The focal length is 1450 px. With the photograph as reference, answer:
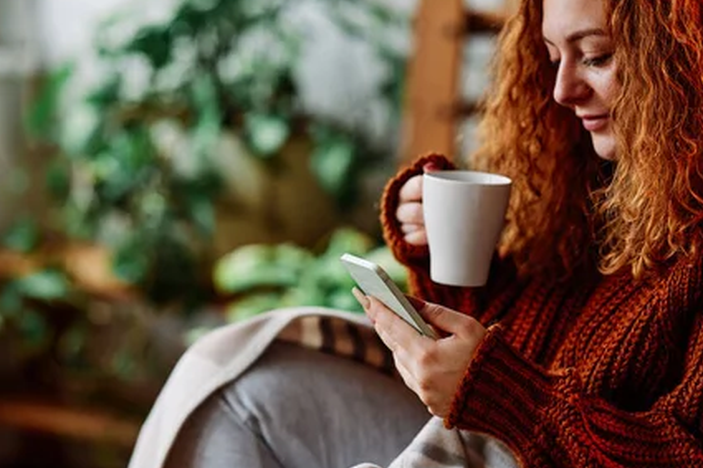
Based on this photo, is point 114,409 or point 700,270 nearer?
point 700,270

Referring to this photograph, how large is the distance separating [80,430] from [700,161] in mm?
1631

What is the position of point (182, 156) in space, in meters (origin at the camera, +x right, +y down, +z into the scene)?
(-0.30, -0.14, 2.58)

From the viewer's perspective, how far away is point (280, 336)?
1.60 metres

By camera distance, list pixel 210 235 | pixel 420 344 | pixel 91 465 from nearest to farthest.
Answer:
pixel 420 344 < pixel 210 235 < pixel 91 465

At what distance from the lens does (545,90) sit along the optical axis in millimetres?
1572

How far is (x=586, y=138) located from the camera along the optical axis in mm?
1575

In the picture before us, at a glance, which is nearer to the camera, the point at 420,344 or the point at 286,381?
the point at 420,344

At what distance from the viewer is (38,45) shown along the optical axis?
3.03 m

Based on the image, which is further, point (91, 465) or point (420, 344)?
point (91, 465)

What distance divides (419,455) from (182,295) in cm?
117

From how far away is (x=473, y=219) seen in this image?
1.37 metres

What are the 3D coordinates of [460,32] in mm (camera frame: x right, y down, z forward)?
(162, -299, 2163)

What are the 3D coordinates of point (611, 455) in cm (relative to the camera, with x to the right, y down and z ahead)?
(23, 19, 126)

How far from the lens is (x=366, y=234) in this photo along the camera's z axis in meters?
2.61

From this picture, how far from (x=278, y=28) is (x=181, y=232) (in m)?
0.40

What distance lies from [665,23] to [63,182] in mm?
1671

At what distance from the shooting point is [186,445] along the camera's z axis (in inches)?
61.3

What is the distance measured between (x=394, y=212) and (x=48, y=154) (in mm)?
1558

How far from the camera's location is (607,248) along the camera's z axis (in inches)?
59.4

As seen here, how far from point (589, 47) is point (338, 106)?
135cm

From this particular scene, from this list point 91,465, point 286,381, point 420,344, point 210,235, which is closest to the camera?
point 420,344

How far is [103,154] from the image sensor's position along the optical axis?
2.61 metres
